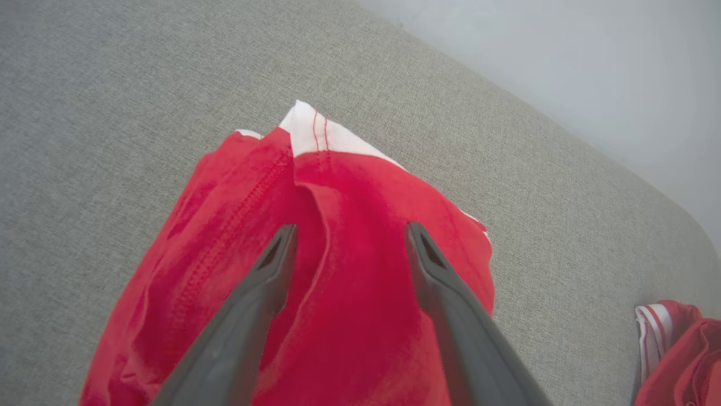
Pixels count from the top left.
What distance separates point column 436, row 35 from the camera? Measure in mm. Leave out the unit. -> 387
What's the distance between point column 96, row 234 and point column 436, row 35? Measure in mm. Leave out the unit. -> 443
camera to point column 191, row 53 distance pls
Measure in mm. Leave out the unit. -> 182
